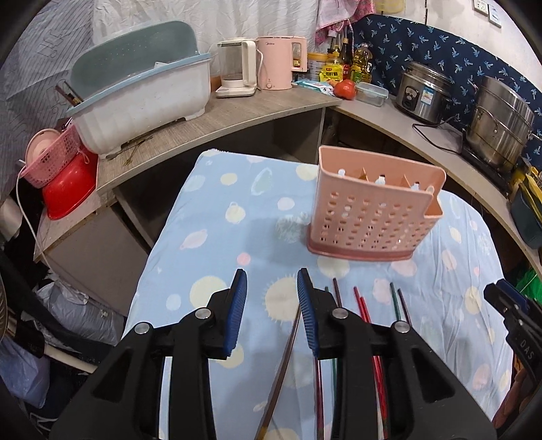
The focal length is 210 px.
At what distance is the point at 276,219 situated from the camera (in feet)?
1.129

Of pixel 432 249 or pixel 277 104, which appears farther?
pixel 277 104

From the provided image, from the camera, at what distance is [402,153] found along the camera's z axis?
2.079ft

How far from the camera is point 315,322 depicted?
3.02 inches

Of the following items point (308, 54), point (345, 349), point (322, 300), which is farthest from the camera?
point (308, 54)

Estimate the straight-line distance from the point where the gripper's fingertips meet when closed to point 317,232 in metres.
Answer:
0.162

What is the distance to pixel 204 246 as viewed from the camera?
306 mm

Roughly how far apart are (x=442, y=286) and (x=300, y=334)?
9.78 inches

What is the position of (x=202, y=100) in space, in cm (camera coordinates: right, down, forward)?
(-18.9, -32.7, 48.3)

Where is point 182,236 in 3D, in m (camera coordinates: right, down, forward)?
(-0.144, 0.027, 0.316)

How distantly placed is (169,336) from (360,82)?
42.57 inches

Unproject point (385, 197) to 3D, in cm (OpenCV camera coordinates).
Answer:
(12.3, -2.4, 20.0)

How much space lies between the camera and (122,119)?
36.0 centimetres

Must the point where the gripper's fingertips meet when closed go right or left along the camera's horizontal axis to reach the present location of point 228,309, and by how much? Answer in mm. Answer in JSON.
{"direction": "left", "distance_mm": 18}

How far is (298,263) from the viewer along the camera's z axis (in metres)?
0.294

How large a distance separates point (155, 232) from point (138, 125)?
408 millimetres

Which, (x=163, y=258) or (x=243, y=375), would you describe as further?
(x=163, y=258)

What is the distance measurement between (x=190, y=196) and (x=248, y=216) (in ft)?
0.399

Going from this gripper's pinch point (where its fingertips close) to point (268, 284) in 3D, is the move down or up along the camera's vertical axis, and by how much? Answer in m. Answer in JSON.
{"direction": "down", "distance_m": 0.053}

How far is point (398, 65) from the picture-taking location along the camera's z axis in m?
0.767

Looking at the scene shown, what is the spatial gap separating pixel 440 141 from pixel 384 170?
63.6cm

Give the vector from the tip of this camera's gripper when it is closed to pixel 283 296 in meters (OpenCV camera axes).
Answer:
(0.017, 0.066, 0.132)

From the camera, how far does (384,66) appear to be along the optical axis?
0.851m

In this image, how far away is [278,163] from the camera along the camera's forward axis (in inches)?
16.61

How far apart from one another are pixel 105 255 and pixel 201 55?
619 millimetres

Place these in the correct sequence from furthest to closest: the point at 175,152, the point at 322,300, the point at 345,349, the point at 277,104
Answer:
1. the point at 277,104
2. the point at 175,152
3. the point at 322,300
4. the point at 345,349

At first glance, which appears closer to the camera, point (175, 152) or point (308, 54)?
point (175, 152)
